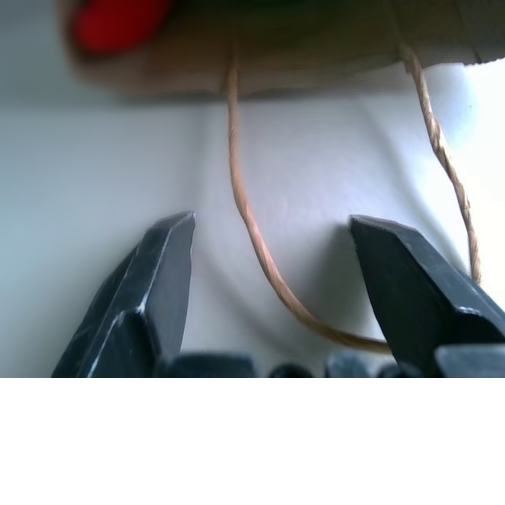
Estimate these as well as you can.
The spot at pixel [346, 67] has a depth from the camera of 13 cm.
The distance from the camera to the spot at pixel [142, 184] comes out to 12 cm.
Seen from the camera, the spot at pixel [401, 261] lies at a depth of 7 cm.
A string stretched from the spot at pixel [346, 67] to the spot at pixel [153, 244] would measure 10 cm.
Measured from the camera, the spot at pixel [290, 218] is 11 cm away.
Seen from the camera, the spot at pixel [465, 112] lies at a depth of 12 cm.
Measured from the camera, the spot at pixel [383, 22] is 13 cm away.
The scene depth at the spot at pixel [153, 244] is 7 cm.
